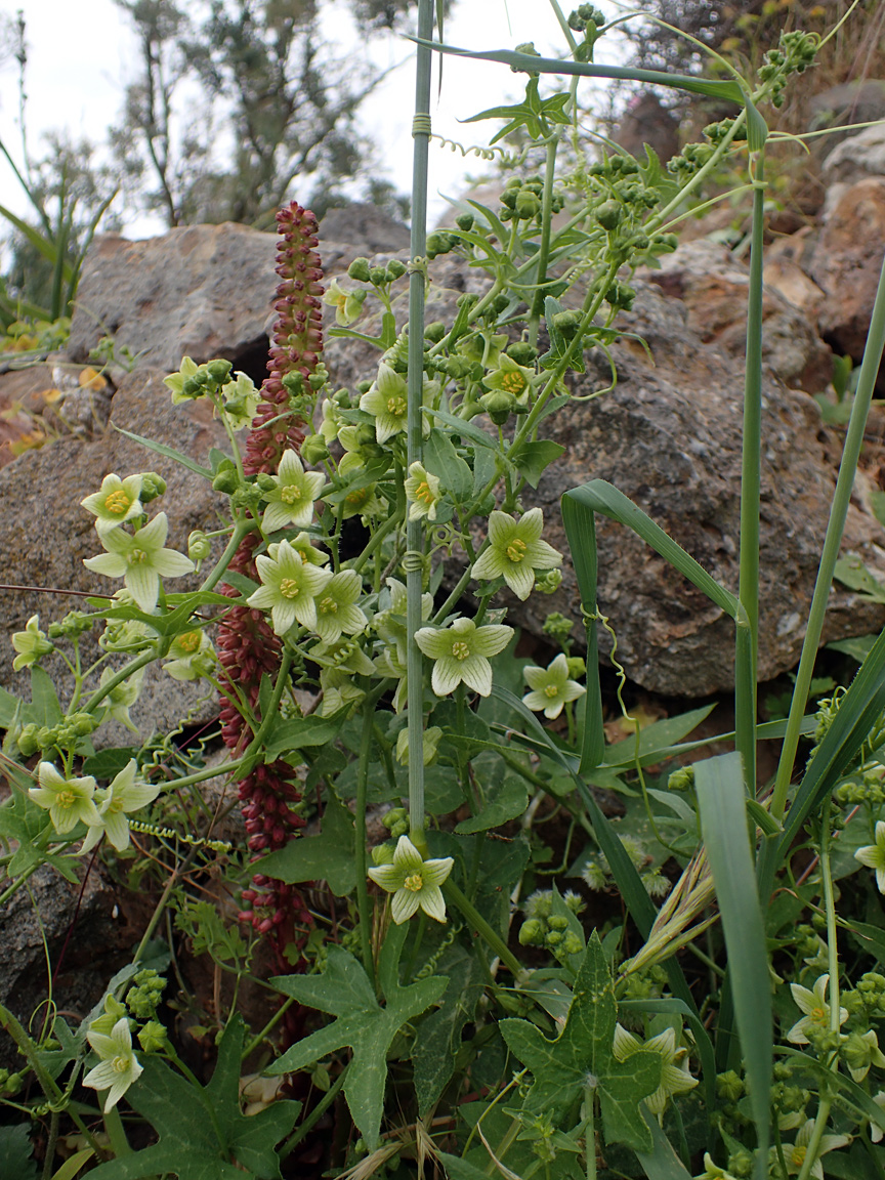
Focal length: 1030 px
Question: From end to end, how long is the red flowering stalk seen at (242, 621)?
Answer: About 222 mm.

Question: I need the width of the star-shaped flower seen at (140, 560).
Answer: About 28 mm.

